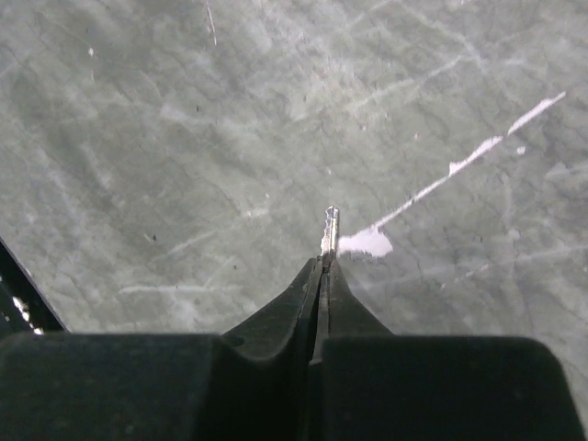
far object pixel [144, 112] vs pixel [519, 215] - pixel [144, 112]
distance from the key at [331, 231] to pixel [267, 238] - 26 mm
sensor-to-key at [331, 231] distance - 156 mm
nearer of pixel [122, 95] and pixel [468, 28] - pixel [468, 28]
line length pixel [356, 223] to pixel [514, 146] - 66 mm
